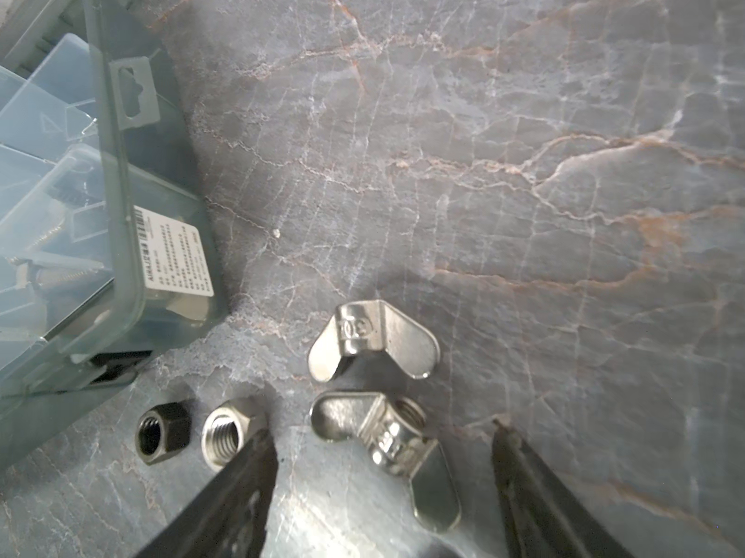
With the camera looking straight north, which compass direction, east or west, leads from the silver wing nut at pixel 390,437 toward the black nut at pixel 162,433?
west
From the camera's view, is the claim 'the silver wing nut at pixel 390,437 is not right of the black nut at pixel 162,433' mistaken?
yes
